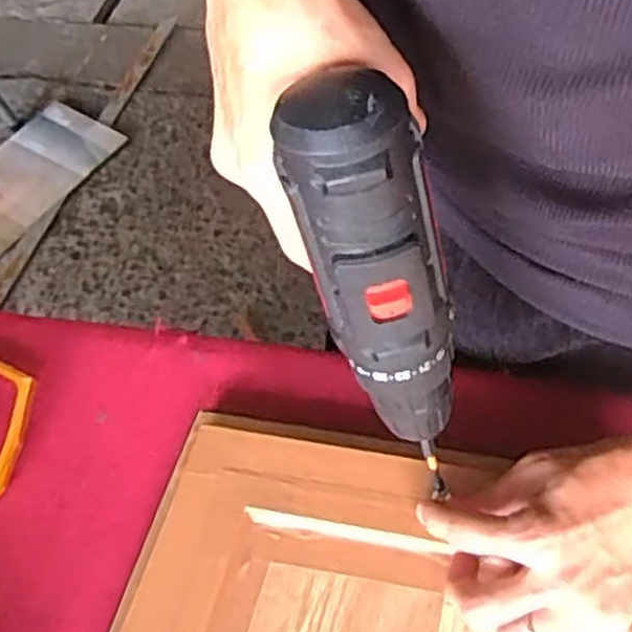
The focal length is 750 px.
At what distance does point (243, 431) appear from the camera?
18.93 inches

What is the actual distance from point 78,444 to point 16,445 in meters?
0.038

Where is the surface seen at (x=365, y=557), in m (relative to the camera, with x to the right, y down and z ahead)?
(0.030, 0.130, 0.430)

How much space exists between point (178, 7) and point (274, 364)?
1716 millimetres

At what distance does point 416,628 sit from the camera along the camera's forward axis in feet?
1.332

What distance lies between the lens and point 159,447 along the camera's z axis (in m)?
0.509

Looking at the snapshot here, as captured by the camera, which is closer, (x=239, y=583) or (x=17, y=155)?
(x=239, y=583)

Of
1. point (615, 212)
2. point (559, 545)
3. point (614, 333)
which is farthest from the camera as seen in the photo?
point (614, 333)

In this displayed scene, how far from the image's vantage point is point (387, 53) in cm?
26.6

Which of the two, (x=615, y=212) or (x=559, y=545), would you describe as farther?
(x=559, y=545)

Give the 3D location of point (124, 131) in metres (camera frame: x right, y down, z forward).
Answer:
(-0.428, -0.427, 1.775)

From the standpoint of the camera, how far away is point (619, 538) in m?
0.353

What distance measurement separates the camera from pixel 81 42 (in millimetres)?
2016

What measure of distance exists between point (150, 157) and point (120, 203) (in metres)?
0.134

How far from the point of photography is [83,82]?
1899 mm

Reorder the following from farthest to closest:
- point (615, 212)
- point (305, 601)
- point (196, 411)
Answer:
point (196, 411) > point (305, 601) > point (615, 212)

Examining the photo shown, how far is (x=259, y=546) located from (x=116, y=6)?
6.422 feet

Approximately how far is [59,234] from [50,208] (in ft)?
0.254

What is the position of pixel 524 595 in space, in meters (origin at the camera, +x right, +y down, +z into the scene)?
(0.099, 0.130, 0.357)

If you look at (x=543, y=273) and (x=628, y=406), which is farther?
(x=628, y=406)

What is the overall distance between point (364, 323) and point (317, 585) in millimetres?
206

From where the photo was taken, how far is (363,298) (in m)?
0.269

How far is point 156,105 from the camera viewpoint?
180.1 cm
